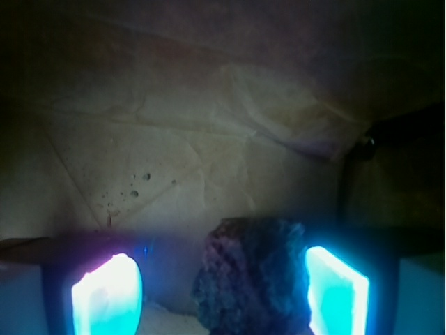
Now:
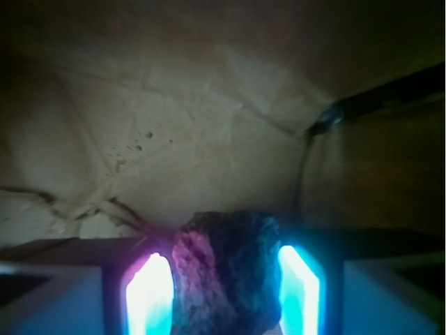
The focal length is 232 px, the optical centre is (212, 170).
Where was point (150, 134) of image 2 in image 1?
[147, 175]
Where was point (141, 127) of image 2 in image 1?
[136, 168]
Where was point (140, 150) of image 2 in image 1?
[136, 196]
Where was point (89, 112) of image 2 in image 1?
[74, 155]
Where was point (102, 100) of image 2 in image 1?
[90, 140]
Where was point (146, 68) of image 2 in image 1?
[140, 99]
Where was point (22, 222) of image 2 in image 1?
out of view
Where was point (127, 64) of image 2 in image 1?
[117, 97]
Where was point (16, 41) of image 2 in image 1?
out of view
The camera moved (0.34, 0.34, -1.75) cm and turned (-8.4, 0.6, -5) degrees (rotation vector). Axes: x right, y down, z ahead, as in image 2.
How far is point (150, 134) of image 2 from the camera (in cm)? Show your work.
In image 1: (147, 175)
Lens distortion: small
Without the rotation = (147, 175) rotated by (8.4, -0.6, 5) degrees = (145, 135)
Disparity in x = 145 - 150 = -5 px, too small to triangulate
Estimated depth ≈ 9.2 cm
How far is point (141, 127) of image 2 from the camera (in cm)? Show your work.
In image 1: (136, 168)
Lens distortion: small
Without the rotation = (136, 168) rotated by (8.4, -0.6, 5) degrees = (134, 127)
Disparity in x = 134 - 141 = -7 px, too small to triangulate
Estimated depth ≈ 9.1 cm
